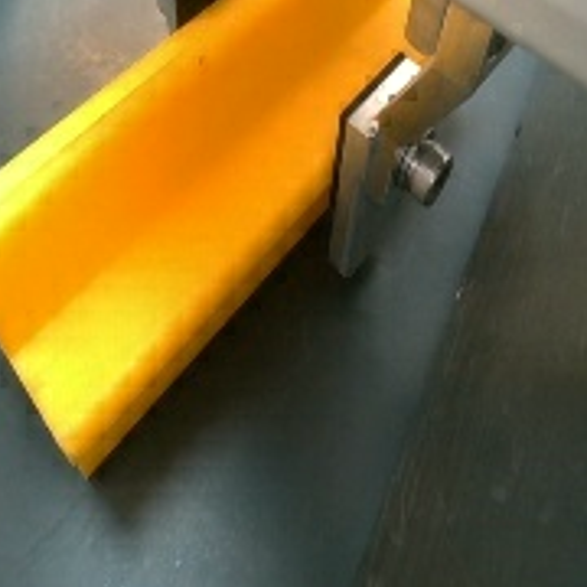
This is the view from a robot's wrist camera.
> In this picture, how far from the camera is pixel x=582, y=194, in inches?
Roughly 4.9 in
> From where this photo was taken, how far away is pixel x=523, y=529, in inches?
Roughly 3.5 in
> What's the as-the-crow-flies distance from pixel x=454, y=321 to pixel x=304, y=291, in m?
Roughly 0.039 m
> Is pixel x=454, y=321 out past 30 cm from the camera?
No
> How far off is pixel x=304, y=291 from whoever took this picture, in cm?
Roughly 14.2 cm
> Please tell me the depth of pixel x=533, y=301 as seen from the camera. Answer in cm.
Roughly 11.7 cm
